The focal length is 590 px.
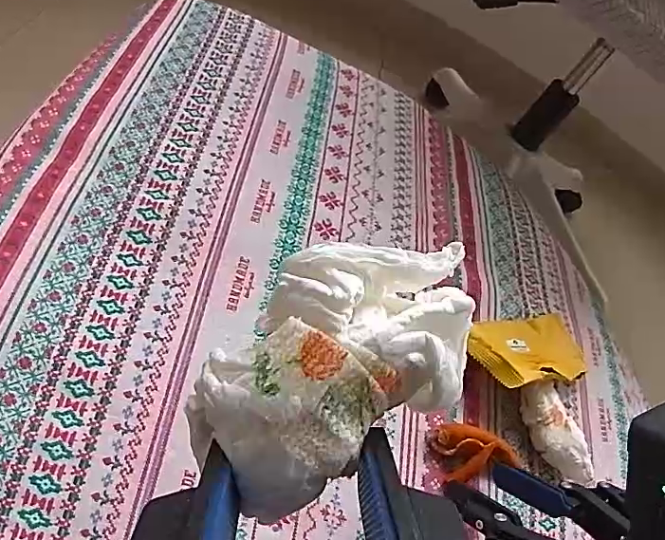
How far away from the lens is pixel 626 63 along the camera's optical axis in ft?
3.876

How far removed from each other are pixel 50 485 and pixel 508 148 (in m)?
0.774

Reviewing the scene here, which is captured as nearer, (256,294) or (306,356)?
(306,356)

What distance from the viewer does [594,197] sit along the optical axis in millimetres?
1238

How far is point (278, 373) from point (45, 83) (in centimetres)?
81.0

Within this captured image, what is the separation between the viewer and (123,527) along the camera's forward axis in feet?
0.813

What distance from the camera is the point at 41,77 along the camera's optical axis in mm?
750

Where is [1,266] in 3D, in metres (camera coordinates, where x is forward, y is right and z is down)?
(0.291, -0.185, -0.004)

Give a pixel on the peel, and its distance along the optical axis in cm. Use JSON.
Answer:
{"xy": [464, 438], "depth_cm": 34.6}

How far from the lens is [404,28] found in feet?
4.021

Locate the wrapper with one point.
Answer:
[530,348]

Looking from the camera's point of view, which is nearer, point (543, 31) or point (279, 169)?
point (279, 169)

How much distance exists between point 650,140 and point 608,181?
0.551ft

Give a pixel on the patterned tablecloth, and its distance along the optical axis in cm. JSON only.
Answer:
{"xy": [84, 285], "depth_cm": 31.2}

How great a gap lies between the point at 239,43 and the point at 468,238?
0.865 feet

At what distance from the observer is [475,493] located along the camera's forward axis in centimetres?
30.3

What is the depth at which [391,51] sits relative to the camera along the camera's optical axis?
118.1cm

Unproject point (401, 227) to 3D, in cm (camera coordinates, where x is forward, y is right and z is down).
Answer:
(44.4, 5.3, -3.3)

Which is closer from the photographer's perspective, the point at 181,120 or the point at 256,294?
the point at 256,294

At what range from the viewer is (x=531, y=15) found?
1.160 metres
